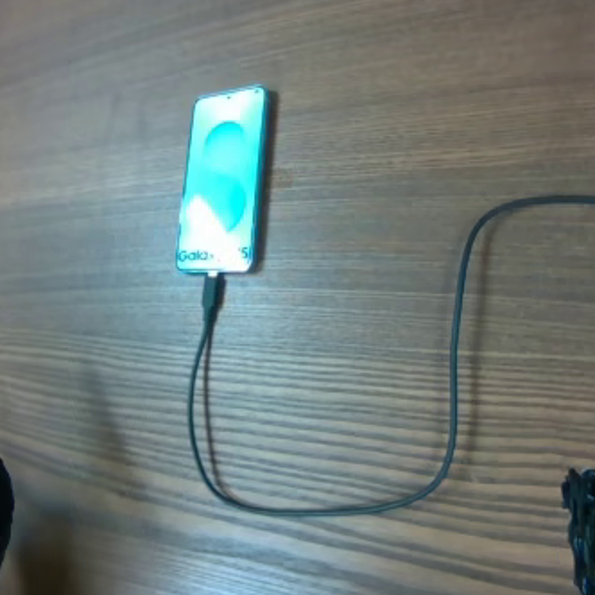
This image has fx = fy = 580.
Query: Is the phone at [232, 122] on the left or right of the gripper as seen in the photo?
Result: left
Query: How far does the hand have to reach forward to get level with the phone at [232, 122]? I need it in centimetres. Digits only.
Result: 39.1
